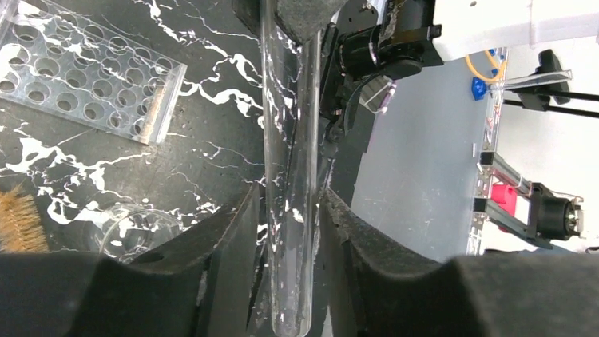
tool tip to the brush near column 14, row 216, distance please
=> 21.7 cm.
